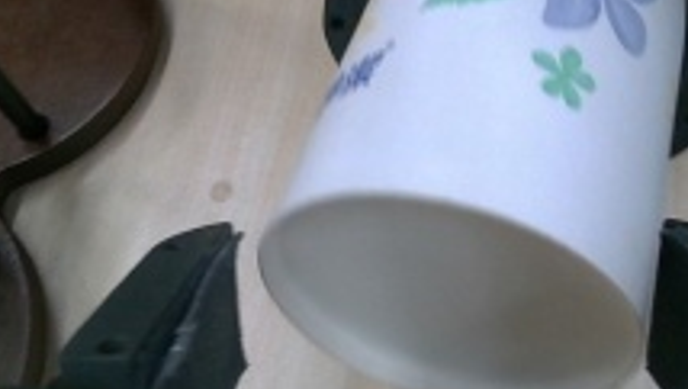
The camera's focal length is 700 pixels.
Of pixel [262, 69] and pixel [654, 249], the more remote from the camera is pixel [262, 69].
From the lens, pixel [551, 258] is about 80 mm away.
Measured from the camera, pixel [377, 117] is 87 mm away.
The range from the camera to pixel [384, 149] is 84 mm.
